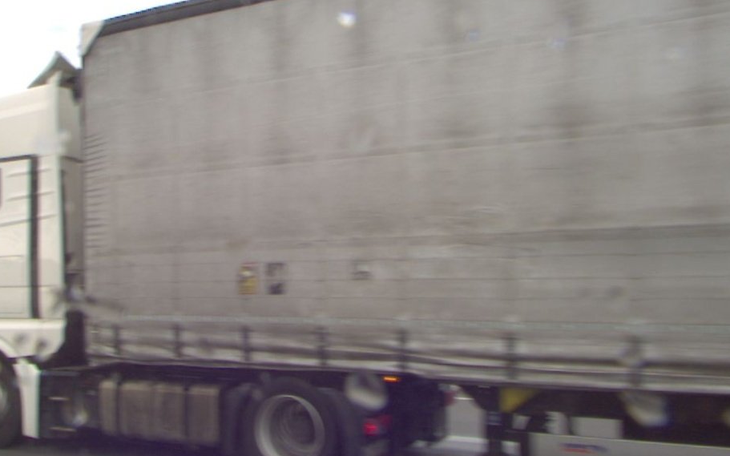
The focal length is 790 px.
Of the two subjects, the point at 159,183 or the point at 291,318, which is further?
the point at 159,183

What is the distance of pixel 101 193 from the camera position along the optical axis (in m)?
7.30

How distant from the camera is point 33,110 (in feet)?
25.6

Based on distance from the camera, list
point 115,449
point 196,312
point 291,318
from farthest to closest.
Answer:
point 115,449, point 196,312, point 291,318

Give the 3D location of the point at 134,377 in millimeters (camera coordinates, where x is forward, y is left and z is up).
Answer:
(6932, 2116, -1313)

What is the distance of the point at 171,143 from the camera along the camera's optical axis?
687 centimetres

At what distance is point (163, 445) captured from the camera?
26.2 feet

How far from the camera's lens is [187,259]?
6.68m

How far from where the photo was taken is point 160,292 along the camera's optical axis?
22.3ft

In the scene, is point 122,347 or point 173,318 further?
point 122,347

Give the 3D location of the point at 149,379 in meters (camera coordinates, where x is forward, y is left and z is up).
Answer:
(6.84, 1.94, -1.31)

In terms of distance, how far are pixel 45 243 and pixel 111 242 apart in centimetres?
87

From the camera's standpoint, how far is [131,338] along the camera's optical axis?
24.1 feet

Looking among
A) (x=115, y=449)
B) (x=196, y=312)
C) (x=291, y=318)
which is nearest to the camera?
(x=291, y=318)

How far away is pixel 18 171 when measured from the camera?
775 centimetres

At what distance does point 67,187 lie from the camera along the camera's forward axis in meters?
7.43

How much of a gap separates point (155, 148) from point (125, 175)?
2.28 ft

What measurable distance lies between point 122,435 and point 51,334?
1.25 metres

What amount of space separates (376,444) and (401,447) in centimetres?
21

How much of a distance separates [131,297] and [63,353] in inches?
33.1

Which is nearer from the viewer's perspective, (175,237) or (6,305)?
(175,237)

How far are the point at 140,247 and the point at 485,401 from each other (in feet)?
12.3

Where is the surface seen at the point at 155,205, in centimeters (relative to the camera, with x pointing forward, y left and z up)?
(688, 188, 20)
